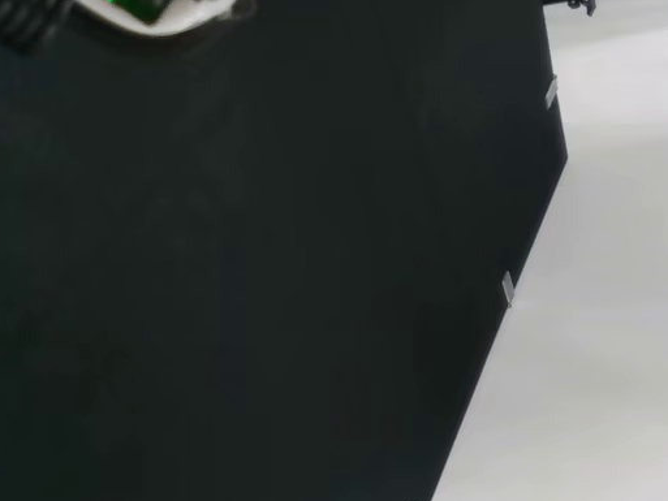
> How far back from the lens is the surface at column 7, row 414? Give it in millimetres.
373 millimetres
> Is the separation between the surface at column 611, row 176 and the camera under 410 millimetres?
no
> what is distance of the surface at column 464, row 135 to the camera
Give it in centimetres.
78.1 centimetres
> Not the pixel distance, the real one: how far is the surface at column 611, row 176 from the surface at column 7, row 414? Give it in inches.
32.7 inches
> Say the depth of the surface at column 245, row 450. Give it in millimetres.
531 millimetres
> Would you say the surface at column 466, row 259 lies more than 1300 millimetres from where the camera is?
no
